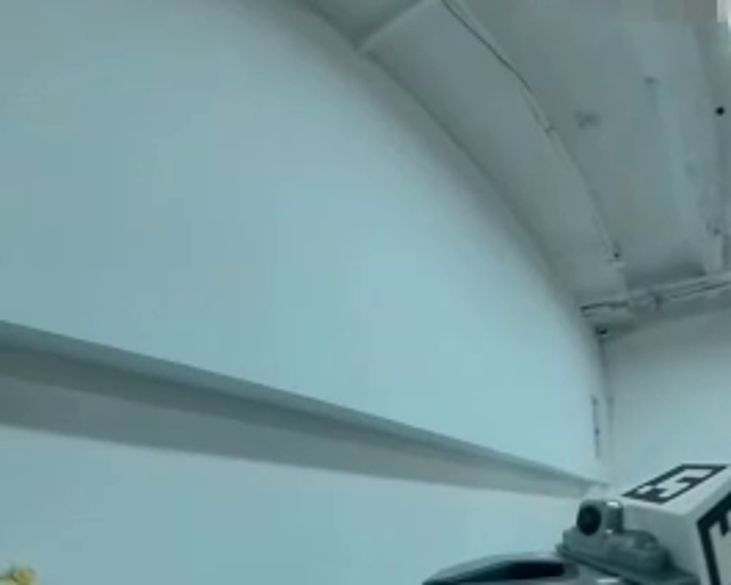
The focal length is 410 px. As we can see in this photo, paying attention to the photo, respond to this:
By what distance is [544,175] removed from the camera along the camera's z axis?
263.3 cm

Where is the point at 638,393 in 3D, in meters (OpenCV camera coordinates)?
(2.866, 0.848, 4.084)

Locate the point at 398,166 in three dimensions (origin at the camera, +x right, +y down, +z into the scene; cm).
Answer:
(13.6, -49.6, 174.2)

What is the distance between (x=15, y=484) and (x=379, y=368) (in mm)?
965

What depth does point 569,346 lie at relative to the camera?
128.66 inches

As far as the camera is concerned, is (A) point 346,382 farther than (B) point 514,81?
No

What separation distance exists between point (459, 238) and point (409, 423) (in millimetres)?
1021

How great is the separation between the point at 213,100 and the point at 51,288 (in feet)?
2.274

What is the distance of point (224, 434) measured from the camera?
91.2 cm

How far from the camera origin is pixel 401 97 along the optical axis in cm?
205.2

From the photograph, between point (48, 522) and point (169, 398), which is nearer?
point (48, 522)

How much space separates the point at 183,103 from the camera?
3.235 feet

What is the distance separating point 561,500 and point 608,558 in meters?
3.195

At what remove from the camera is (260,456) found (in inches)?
38.04

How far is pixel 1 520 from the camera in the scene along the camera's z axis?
1.566ft

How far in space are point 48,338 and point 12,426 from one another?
19.3 centimetres

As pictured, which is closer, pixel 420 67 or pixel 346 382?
pixel 346 382

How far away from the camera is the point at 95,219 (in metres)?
0.704

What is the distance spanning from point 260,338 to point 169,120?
1.835ft

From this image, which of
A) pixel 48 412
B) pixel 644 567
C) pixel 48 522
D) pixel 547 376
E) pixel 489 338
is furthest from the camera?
pixel 547 376

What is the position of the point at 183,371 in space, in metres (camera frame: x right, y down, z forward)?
(-0.361, 0.144, 0.773)

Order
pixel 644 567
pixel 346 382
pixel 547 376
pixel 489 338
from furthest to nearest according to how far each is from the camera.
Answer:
pixel 547 376 > pixel 489 338 > pixel 346 382 > pixel 644 567

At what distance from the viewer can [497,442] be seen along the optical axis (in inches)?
68.27
